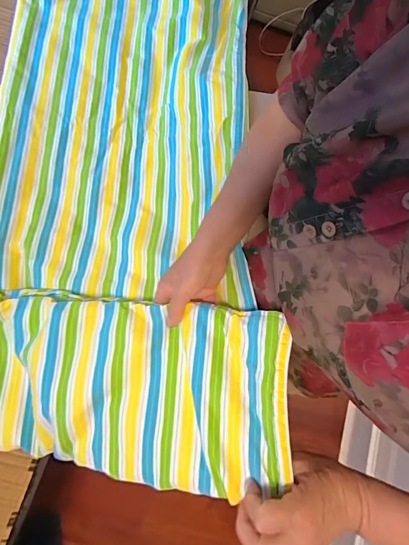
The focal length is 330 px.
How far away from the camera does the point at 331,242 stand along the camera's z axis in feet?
0.885

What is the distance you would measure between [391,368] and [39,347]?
16.85 inches

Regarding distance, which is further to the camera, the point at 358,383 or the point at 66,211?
the point at 66,211

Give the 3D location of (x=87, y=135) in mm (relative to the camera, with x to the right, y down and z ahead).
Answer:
(-218, -262, 570)

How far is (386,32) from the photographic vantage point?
0.658 ft

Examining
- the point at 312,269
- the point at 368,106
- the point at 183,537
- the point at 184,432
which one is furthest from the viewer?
the point at 183,537

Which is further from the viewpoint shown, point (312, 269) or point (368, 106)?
point (312, 269)

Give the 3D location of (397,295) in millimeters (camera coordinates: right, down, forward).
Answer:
(135, 10, 236)

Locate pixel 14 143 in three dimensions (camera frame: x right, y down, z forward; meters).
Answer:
(-0.339, -0.236, 0.549)

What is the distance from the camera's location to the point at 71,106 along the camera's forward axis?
563 millimetres

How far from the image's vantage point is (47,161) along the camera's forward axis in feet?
1.845

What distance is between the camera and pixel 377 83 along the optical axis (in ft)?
0.678

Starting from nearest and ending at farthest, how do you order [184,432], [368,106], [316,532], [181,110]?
[368,106], [316,532], [184,432], [181,110]

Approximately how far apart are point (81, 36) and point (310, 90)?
0.528m

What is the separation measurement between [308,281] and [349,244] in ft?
0.182

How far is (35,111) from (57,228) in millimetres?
228

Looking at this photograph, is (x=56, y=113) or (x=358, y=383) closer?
(x=358, y=383)

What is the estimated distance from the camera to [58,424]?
47.4 cm

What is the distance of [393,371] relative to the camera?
0.235 metres

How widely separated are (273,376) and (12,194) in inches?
19.77

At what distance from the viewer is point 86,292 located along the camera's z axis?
52.8 centimetres

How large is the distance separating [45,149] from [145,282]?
31.1cm

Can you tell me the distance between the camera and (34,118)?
21.94 inches
